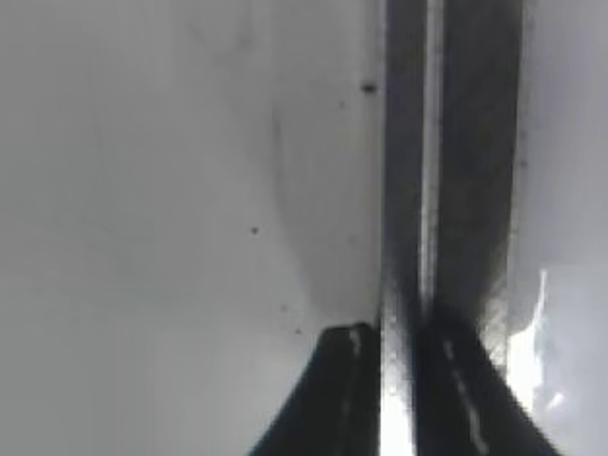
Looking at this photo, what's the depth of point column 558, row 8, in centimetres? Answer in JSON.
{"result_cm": 10.6}
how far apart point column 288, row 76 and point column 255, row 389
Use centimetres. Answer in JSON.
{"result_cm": 4.3}
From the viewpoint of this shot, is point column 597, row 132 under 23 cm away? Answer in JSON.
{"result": true}
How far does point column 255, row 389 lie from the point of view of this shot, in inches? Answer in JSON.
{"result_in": 5.1}
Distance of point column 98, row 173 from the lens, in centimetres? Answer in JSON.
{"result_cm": 12.0}
